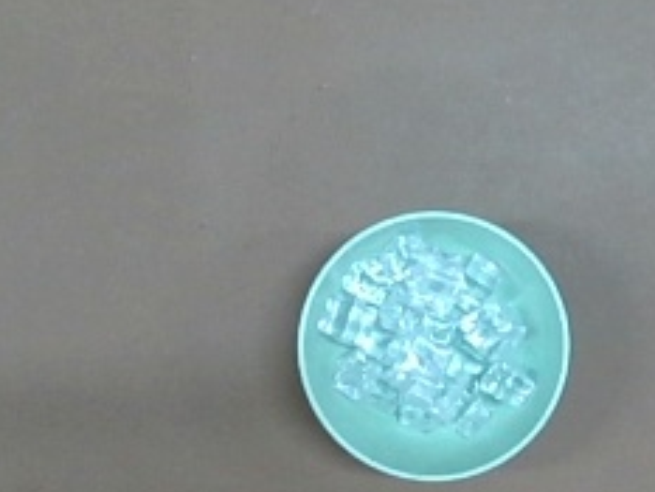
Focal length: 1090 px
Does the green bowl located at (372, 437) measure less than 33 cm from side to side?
yes
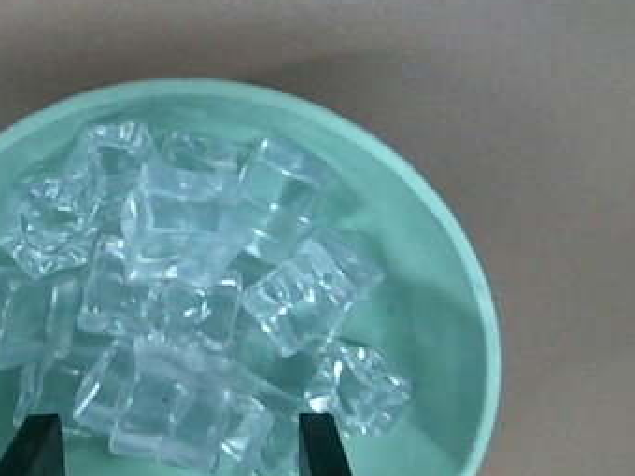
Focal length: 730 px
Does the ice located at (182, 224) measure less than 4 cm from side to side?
yes
